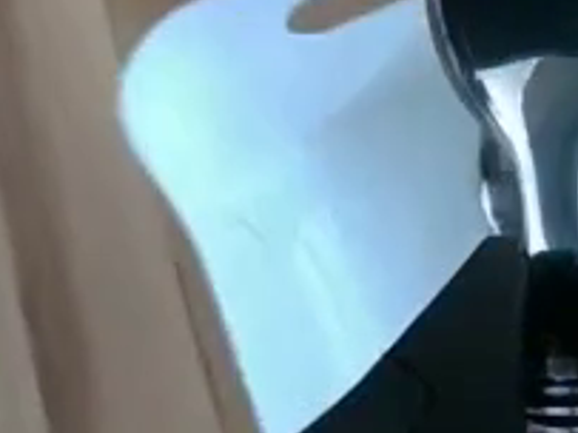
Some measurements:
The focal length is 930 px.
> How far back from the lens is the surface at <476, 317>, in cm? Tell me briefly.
8.1 centimeters from the camera.
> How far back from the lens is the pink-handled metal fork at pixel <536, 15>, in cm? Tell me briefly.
10.7 centimeters from the camera.
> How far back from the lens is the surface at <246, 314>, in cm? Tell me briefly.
22.1 centimeters from the camera.
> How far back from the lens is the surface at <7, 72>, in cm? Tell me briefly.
31.3 centimeters from the camera.
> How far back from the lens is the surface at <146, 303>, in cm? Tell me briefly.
28.3 centimeters from the camera.
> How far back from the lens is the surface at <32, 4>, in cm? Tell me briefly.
31.8 centimeters from the camera.
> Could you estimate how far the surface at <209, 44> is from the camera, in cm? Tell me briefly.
21.9 centimeters, roughly.
